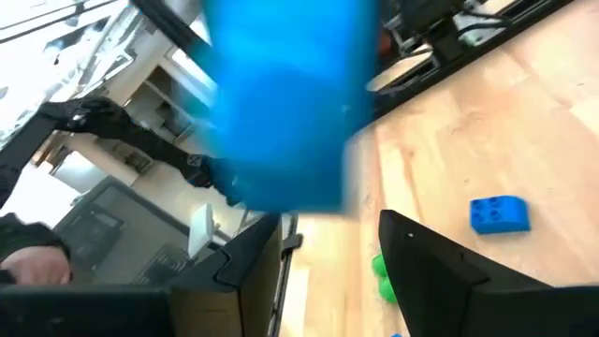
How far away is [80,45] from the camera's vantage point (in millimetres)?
3899

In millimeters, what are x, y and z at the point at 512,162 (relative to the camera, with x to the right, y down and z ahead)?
(241, -10, 341)

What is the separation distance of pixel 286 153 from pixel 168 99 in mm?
5328

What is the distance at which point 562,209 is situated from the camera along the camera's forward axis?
10.83 inches

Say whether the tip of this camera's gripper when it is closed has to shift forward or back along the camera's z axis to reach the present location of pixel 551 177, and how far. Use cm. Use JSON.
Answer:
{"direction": "forward", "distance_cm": 19.0}

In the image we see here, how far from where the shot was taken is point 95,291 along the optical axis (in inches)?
1.34

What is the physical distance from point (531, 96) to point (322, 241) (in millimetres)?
347

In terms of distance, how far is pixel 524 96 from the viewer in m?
0.389

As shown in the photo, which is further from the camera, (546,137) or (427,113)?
(427,113)

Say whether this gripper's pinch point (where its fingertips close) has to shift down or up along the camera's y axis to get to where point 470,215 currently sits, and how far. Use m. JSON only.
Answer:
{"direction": "down", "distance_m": 0.028}

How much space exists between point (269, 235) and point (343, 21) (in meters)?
0.058

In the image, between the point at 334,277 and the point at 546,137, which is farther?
the point at 334,277

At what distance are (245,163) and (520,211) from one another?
1.020 feet

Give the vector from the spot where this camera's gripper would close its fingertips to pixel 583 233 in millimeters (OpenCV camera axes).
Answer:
(228, 34, 143)

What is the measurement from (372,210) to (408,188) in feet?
0.202

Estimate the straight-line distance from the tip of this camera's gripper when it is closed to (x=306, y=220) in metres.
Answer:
0.446

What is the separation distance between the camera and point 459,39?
1.711ft

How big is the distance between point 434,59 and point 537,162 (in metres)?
0.301

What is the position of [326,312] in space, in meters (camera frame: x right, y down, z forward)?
(0.032, 0.181, 0.384)

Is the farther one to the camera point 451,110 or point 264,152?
point 451,110

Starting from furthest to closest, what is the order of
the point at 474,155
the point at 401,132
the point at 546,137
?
the point at 401,132, the point at 474,155, the point at 546,137

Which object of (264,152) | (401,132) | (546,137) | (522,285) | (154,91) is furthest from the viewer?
(154,91)

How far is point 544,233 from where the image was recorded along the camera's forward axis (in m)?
0.272

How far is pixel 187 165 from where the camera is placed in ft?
2.470

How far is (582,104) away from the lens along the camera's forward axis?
1.078ft

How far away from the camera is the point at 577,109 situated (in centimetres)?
33.0

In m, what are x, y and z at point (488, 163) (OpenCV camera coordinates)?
(0.226, -0.009, 0.362)
